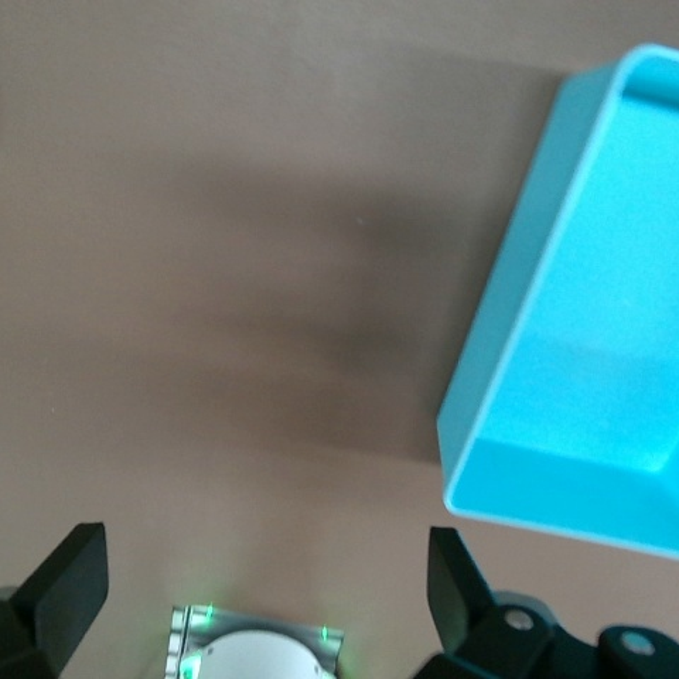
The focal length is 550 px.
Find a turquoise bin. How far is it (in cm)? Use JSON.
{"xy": [599, 416], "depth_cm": 48.6}
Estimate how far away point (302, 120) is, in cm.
39.6
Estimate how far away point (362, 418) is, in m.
0.499
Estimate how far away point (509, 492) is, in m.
0.438
